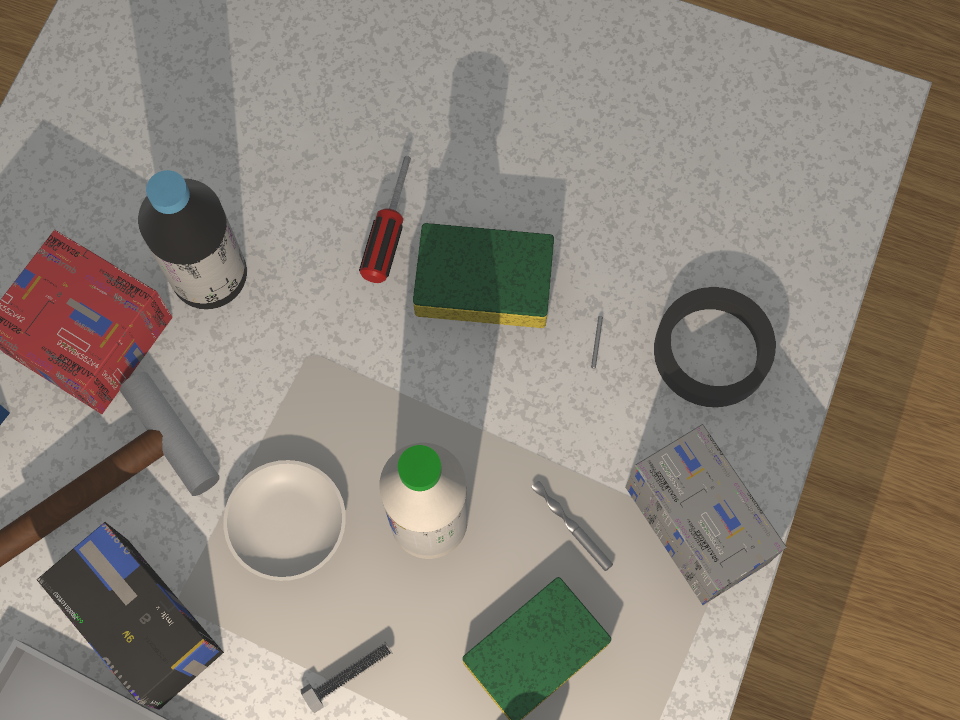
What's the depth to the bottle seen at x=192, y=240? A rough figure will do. 110 cm
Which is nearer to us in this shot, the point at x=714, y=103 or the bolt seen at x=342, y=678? The bolt seen at x=342, y=678
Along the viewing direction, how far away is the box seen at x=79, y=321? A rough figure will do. 115 cm
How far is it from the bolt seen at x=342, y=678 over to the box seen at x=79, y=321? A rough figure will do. 35 cm
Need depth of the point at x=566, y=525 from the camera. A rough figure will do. 115 cm
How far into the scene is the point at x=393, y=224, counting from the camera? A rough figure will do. 122 cm
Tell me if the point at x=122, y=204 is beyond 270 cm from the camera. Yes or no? No
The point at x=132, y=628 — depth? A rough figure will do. 106 cm
